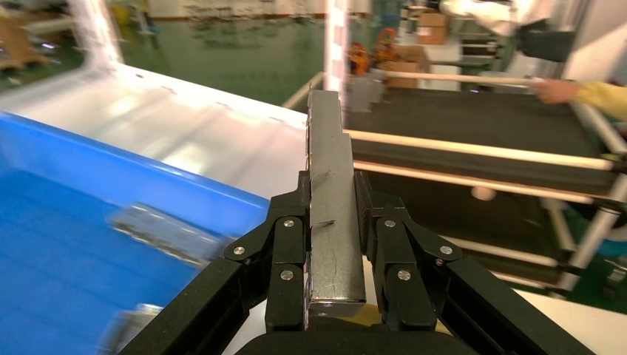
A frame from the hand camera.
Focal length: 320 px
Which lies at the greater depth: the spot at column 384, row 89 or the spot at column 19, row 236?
spot at column 384, row 89
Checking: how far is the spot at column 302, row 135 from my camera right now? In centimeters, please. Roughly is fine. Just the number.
55
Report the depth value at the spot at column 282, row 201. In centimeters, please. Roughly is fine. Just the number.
14
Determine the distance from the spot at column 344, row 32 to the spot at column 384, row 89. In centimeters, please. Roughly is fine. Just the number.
115
